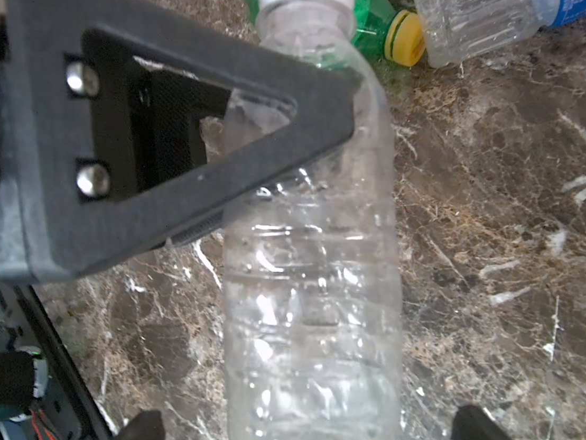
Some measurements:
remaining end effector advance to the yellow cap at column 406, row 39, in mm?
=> Around 202 mm to go.
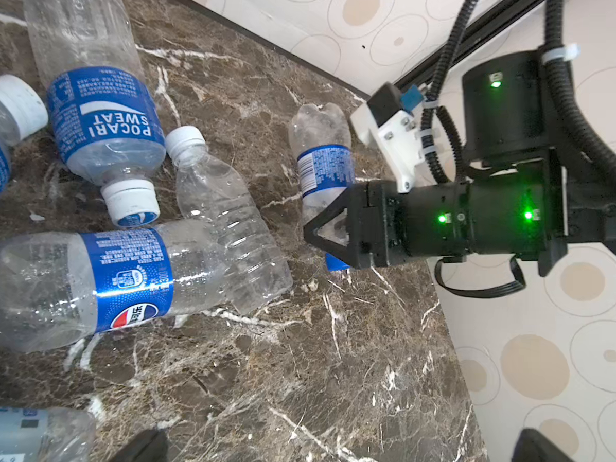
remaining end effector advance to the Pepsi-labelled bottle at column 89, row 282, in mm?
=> Around 100 mm to go.
